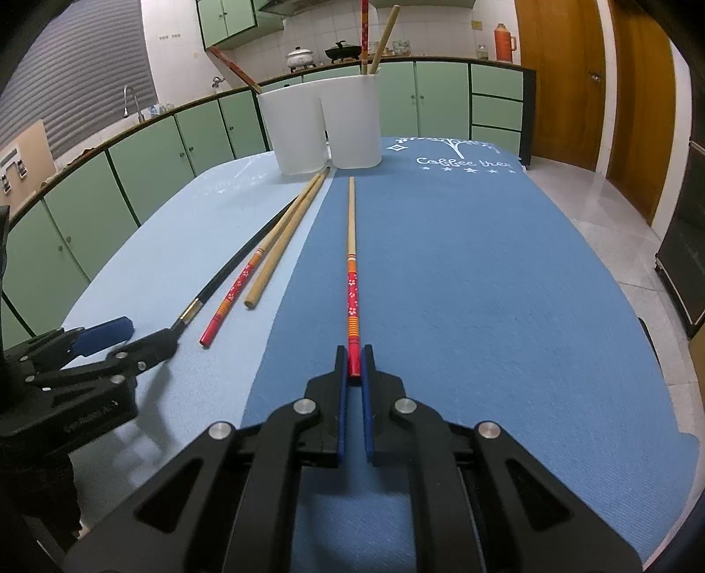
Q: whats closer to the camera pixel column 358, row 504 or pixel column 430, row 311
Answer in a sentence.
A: Pixel column 358, row 504 is closest.
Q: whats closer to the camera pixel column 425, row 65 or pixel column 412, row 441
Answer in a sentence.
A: Pixel column 412, row 441 is closest.
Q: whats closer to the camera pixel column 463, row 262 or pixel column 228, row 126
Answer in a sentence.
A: Pixel column 463, row 262 is closest.
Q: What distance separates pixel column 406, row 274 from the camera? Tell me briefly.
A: Somewhere near 170 millimeters.
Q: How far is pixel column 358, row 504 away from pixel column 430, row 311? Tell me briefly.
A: About 105 millimeters apart.
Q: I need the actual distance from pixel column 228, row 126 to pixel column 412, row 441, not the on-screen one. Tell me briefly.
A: Close to 2174 millimeters.
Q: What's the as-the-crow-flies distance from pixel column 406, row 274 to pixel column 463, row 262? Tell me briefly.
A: roughly 42 millimeters
